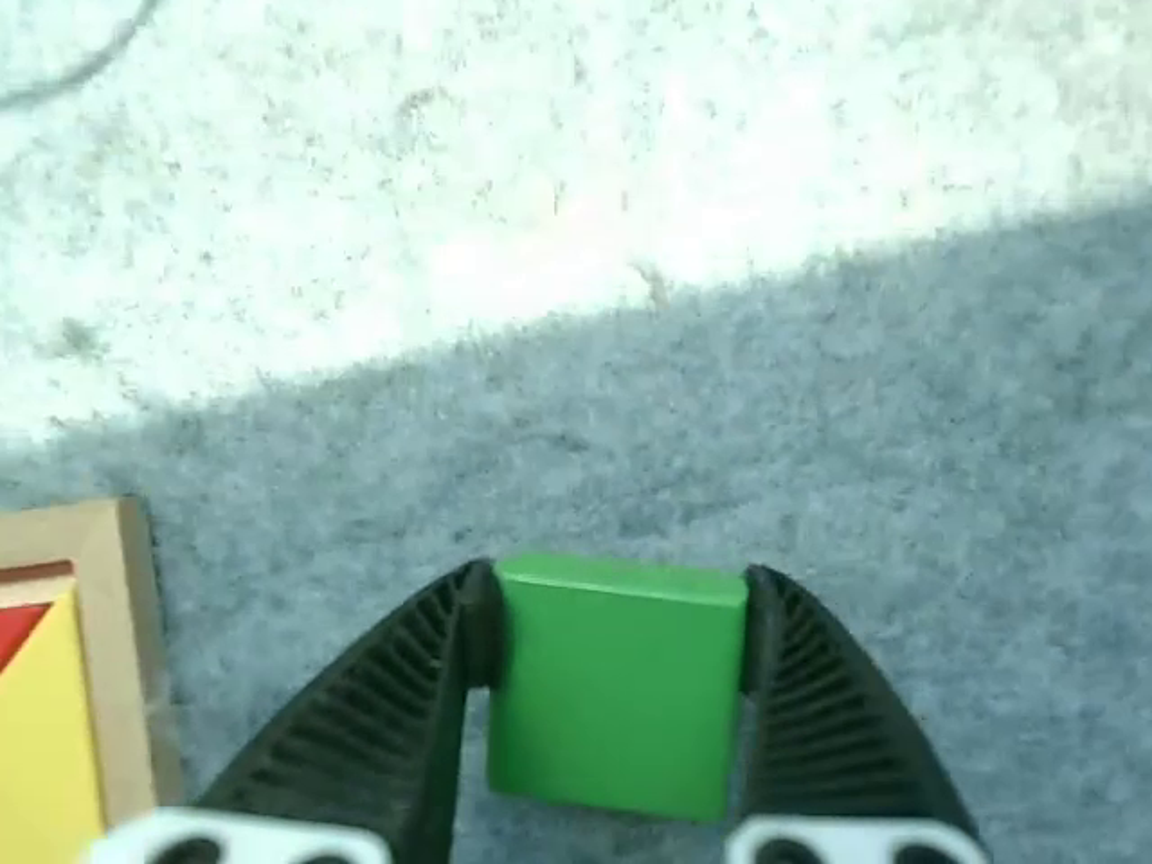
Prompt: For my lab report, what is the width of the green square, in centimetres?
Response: 3.5 cm

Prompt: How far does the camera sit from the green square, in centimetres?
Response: 11.7 cm

